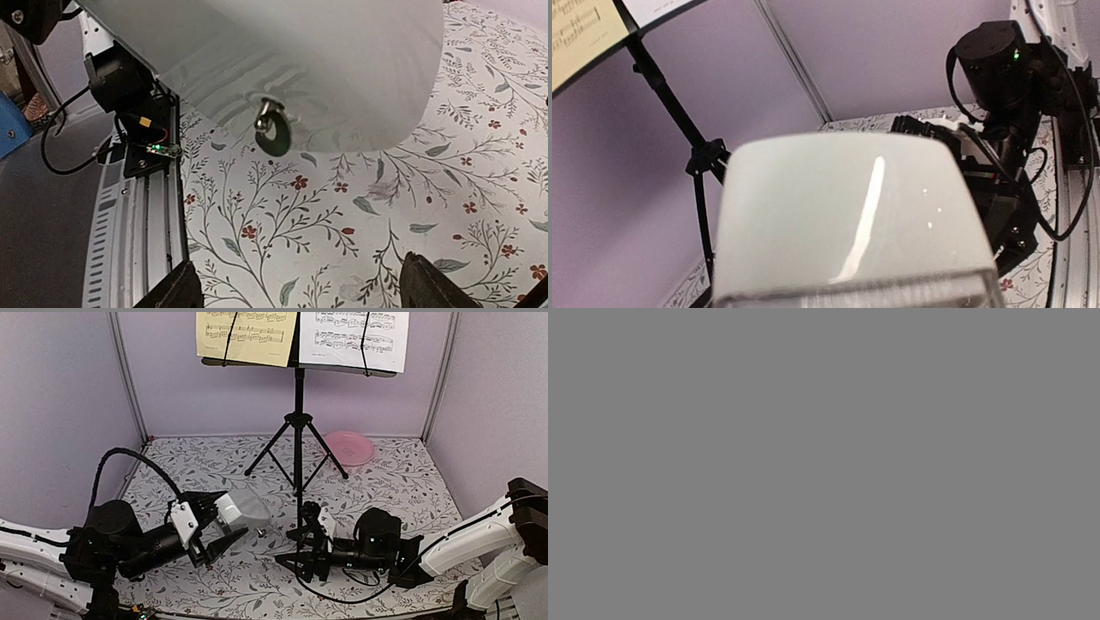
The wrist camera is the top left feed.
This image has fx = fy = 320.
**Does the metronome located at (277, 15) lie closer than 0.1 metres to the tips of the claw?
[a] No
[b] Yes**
b

